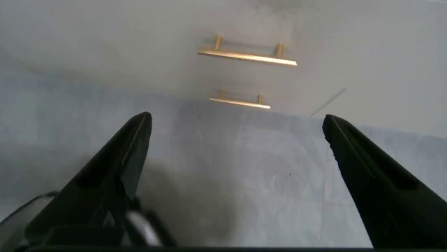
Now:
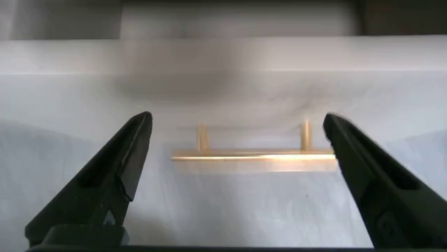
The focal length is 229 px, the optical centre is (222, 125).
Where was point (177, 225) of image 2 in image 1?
[179, 177]
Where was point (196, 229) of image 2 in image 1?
[194, 184]
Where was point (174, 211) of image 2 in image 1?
[179, 166]
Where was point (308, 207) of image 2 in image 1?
[289, 183]
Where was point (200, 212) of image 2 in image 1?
[200, 171]
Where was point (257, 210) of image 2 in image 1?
[246, 178]
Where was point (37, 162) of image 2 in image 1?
[76, 108]
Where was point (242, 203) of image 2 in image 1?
[235, 170]
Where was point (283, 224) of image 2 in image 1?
[266, 194]
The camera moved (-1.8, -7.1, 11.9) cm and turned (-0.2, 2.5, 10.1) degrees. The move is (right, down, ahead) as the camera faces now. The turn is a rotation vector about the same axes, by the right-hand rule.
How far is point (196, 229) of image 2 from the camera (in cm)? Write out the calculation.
Match in image 1: (194, 184)
Lens distortion: small
Without the rotation = (194, 184) rotated by (0.2, -2.5, -10.1) degrees = (195, 188)
Parallax in y = 188 - 229 = -41 px
Pixels from centre = 188 - 125 = 63 px
Depth = (focal length * move down - pixels from centre * move ahead) / parallax = (229 * (-7.1) - 63 * 11.9) / (-41) = (-1625.9 - 749.7) / (-41) = -2375.6 / (-41) = 57.9 cm
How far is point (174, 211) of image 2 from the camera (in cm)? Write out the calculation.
Match in image 1: (179, 166)
Lens distortion: small
Without the rotation = (179, 166) rotated by (0.2, -2.5, -10.1) degrees = (177, 173)
Parallax in y = 173 - 211 = -38 px
Pixels from centre = 173 - 125 = 48 px
Depth = (focal length * move down - pixels from centre * move ahead) / parallax = (229 * (-7.1) - 48 * 11.9) / (-38) = (-1625.9 - 571.2) / (-38) = -2197.1 / (-38) = 57.8 cm
